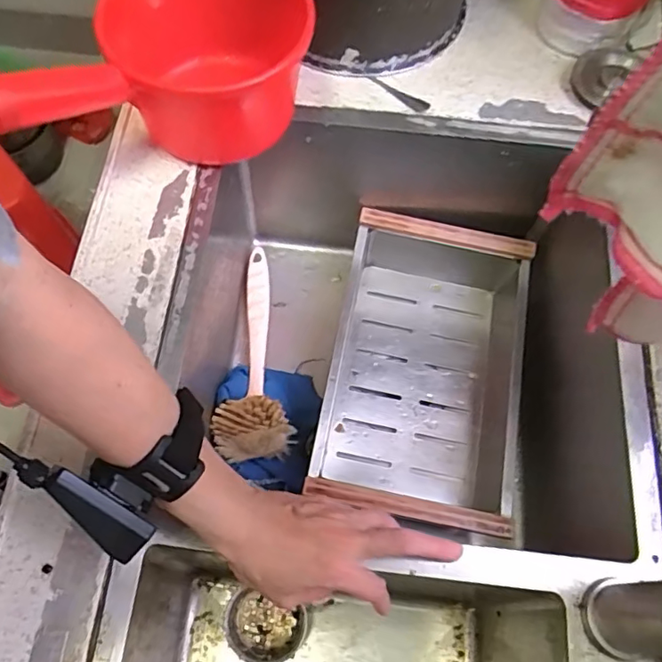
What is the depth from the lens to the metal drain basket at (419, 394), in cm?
62.1
